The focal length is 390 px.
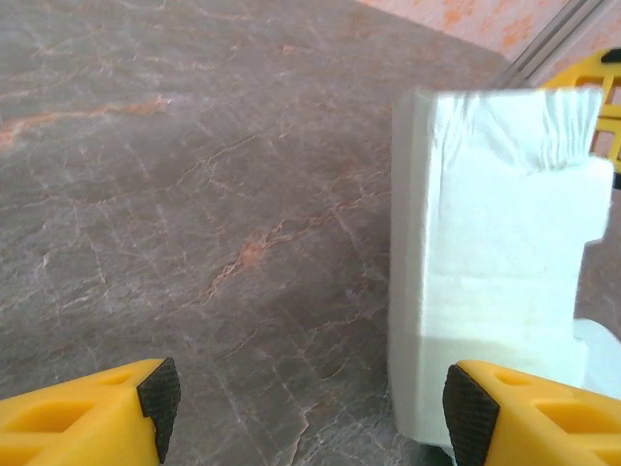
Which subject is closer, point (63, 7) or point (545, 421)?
point (545, 421)

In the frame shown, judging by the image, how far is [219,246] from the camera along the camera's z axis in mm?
176

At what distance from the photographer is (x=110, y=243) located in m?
0.154

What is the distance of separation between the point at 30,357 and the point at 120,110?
5.03 inches

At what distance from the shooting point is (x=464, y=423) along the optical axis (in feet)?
0.278

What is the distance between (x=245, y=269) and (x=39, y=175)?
92 mm

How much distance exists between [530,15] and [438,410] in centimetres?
68.7

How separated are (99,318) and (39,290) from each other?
22 millimetres

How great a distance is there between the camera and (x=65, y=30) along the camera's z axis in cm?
21.4

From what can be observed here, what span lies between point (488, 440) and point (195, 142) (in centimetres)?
18.6

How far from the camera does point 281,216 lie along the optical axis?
0.204 m

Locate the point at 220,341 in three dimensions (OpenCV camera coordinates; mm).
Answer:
(-35, 42, 151)

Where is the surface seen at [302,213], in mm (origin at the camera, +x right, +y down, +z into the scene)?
(-4, -11, 213)

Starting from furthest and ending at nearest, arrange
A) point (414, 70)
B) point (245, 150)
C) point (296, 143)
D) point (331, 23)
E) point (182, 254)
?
1. point (414, 70)
2. point (331, 23)
3. point (296, 143)
4. point (245, 150)
5. point (182, 254)

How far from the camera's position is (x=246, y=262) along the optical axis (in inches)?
7.00

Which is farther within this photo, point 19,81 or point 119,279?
point 19,81

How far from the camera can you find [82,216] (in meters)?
0.155

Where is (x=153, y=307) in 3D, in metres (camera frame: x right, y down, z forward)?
(-0.059, 0.028, 0.147)

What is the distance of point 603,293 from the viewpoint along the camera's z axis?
12.29 inches

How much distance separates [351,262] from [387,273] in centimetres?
2.3

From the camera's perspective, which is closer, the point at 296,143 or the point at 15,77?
the point at 15,77

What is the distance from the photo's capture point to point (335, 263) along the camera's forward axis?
0.662ft

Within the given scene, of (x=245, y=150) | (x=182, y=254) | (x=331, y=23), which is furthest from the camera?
(x=331, y=23)
